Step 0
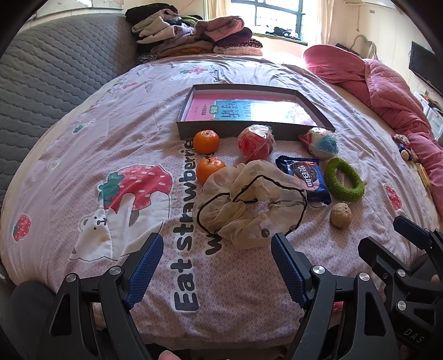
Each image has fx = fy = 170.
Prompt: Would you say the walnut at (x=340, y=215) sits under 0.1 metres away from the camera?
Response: no

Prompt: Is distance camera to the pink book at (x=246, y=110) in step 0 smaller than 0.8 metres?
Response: yes

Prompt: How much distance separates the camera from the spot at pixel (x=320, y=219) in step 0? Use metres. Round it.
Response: 0.18 metres

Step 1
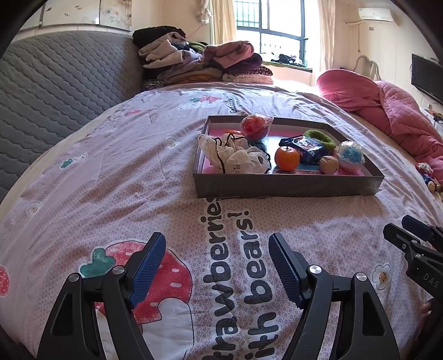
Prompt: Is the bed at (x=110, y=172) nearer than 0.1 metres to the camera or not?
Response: no

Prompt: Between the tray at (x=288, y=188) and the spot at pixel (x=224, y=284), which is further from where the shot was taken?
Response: the tray at (x=288, y=188)

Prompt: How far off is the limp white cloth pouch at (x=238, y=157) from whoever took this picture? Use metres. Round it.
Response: 0.19 metres

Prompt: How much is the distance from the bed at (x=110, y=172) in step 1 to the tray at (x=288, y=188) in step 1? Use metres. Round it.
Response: 0.27 metres

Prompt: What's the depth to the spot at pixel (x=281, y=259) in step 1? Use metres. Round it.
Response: 0.09 metres

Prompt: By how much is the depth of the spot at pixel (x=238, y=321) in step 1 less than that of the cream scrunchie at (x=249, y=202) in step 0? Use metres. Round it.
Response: 0.07 metres

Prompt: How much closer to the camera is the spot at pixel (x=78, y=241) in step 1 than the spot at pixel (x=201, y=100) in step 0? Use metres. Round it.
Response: 0.25 metres

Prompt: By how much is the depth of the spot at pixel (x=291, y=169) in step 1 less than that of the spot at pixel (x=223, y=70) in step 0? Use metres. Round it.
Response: 0.34 metres

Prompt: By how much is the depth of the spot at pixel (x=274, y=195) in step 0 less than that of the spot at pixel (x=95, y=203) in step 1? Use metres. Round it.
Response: 0.04 metres

